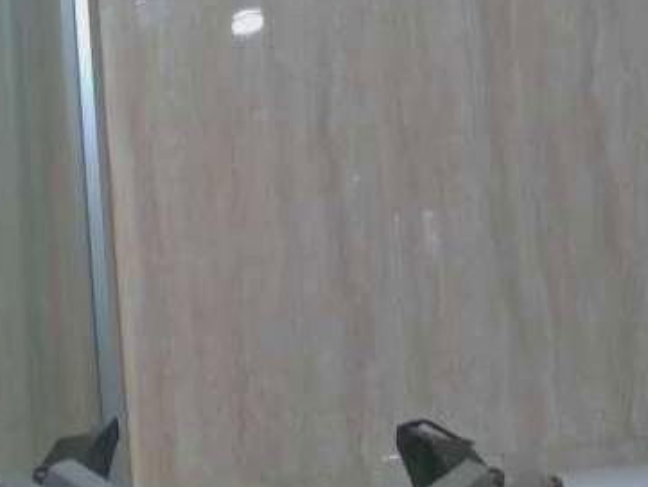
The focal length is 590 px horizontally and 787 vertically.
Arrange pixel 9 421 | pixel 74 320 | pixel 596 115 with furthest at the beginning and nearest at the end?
pixel 596 115 > pixel 74 320 > pixel 9 421

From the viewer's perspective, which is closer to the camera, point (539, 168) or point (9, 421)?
point (9, 421)

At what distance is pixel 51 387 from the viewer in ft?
2.438

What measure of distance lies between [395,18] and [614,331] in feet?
1.602

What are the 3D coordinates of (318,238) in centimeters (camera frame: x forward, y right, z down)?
(91.8, -1.2, -0.7)

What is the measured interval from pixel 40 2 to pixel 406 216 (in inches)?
23.68

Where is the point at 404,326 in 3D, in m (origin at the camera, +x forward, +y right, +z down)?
(0.915, 0.118, 0.094)

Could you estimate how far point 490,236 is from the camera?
942 mm

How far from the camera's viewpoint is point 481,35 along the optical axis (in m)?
0.971

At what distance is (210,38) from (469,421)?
1.977 ft

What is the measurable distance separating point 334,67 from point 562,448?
1.815 ft

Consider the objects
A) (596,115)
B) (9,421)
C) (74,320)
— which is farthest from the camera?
(596,115)

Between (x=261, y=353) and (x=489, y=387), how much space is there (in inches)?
13.57

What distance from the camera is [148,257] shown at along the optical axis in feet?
2.958

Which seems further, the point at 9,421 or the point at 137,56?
the point at 137,56

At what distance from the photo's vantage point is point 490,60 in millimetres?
969

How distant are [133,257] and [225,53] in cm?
29.0

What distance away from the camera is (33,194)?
72.7cm

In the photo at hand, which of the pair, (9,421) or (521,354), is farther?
(521,354)

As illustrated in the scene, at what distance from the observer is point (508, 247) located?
94.3 cm

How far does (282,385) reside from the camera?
88.9cm

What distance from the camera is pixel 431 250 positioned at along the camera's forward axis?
36.67 inches

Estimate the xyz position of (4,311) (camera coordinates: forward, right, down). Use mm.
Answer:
(606, -357, 57)
